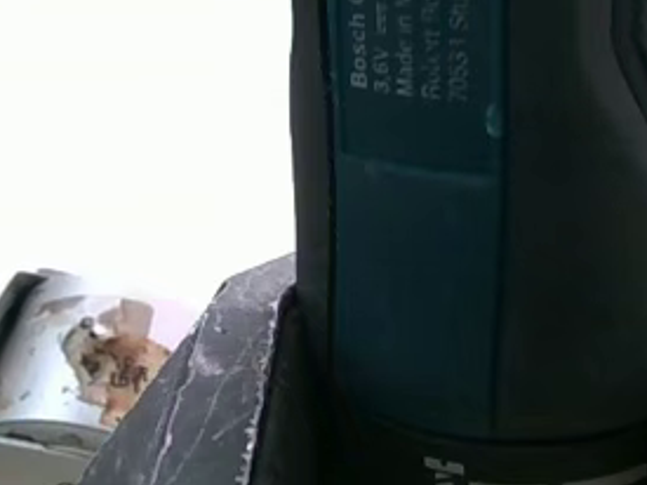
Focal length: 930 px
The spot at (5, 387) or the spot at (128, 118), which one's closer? the spot at (5, 387)
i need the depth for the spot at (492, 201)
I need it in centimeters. 6.4 cm
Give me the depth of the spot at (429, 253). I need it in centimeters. 6.8 cm
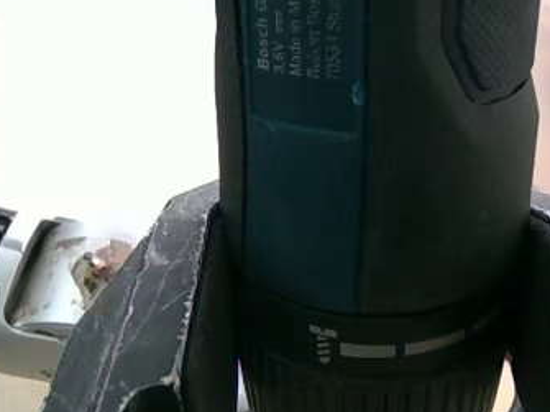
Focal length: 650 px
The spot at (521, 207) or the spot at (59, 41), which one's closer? the spot at (521, 207)
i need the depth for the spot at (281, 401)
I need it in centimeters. 9.0 cm
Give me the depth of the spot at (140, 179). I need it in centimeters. 40.5 cm
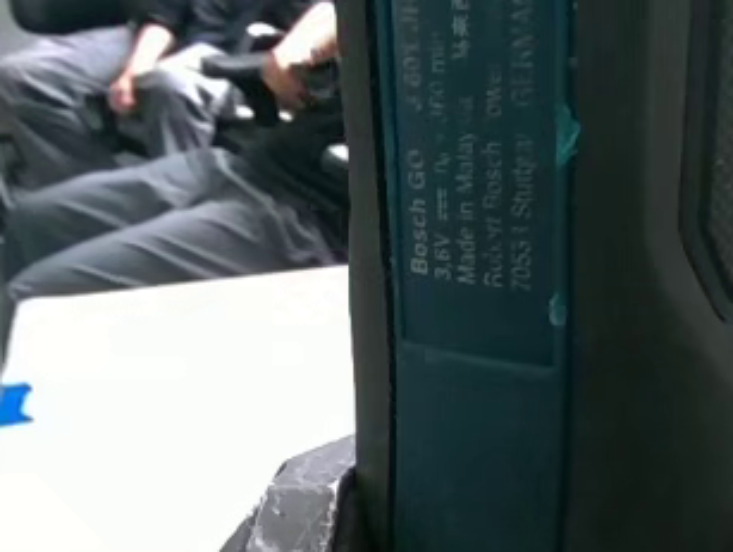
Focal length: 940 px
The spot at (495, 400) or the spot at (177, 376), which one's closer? the spot at (495, 400)
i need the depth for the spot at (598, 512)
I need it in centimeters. 6.5 cm
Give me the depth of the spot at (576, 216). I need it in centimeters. 6.0 cm
